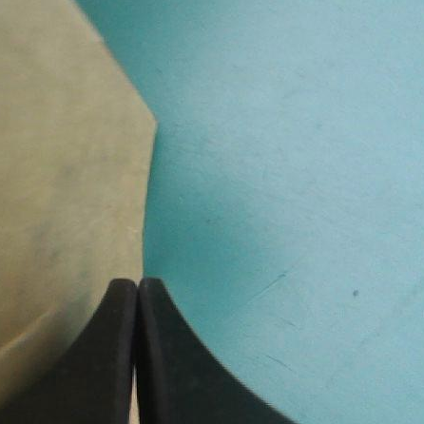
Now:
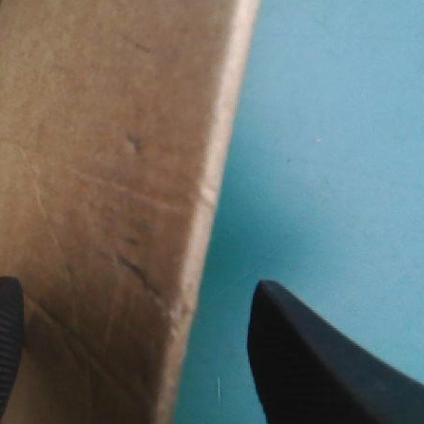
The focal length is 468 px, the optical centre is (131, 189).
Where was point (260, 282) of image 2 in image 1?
on the gripper
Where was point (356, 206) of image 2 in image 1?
[389, 48]
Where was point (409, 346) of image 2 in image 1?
[413, 150]
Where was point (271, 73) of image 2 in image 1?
out of view
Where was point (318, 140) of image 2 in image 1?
out of view
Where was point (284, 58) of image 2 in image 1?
out of view
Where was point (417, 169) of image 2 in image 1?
out of view
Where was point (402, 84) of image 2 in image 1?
out of view
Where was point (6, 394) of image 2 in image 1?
on the gripper
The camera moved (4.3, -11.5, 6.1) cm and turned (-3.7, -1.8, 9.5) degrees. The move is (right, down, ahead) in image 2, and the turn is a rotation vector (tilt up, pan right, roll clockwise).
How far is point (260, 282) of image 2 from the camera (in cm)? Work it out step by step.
Same point in image 1: it moves with the camera, so can't triangulate
Estimated depth ~ 11.7 cm
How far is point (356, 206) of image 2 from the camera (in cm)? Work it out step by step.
Same point in image 1: (389, 48)
Lens distortion: small
Corrected for the turn = (389, 48) rotated by (3.7, 1.8, -9.5) degrees = (385, -32)
Parallax in y = -32 - 206 = -238 px
Pixels from centre = -32 - 189 = -221 px
Depth = (focal length * move down - pixels from centre * move ahead) / parallax = (468 * (-11.5) - (-221) * 6.1) / (-238) = (-5382 - (-1348.1)) / (-238) = -4033.9 / (-238) = 16.9 cm
